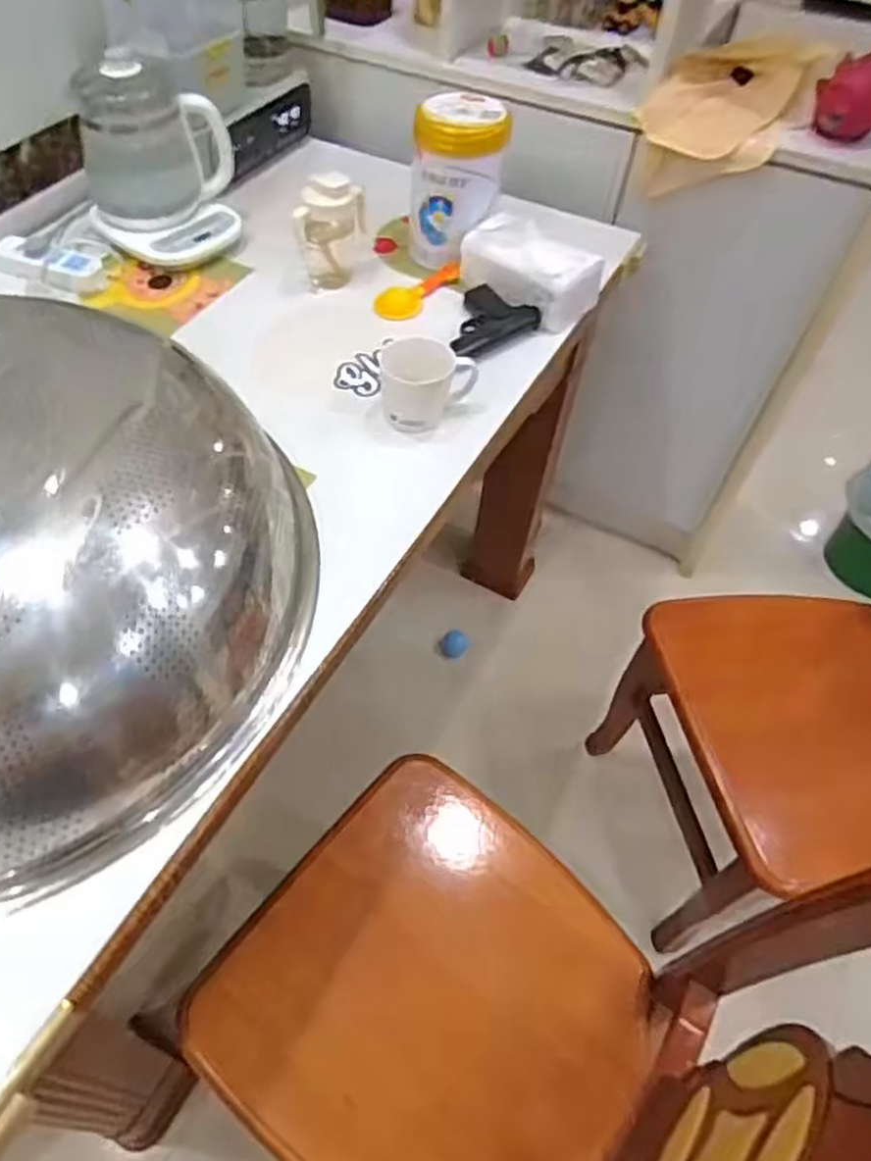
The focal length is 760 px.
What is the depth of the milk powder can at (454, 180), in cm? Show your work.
Endpoints: (447, 91), (440, 268)
True span ≈ 24.6 cm
Span in the image = √((447 - 440)² + (268 - 91)²) = 177 px
Distance from the camera = focal length × true span / span in the image = 760 × 24.6 / 177 = 105.6 cm
